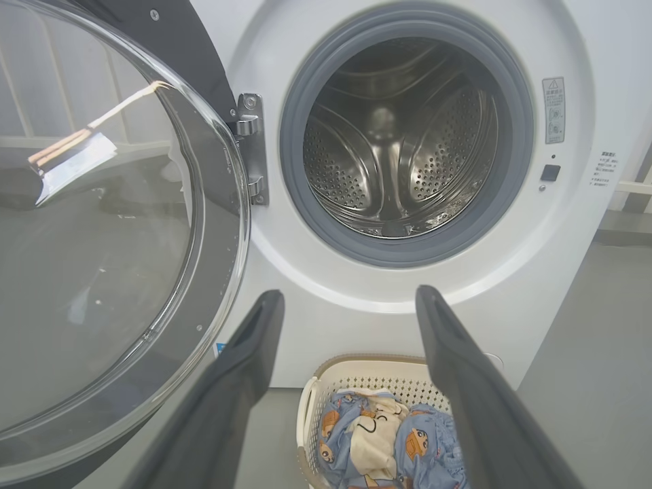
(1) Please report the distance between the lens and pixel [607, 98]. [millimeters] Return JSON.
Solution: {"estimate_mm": 357}
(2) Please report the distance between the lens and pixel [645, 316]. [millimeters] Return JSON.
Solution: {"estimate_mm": 856}
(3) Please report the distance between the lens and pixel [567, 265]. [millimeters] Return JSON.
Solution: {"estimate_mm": 477}
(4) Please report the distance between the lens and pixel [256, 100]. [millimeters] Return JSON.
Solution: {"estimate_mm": 396}
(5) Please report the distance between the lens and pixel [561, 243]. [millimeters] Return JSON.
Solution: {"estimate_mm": 458}
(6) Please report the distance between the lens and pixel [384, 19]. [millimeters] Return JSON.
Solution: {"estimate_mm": 358}
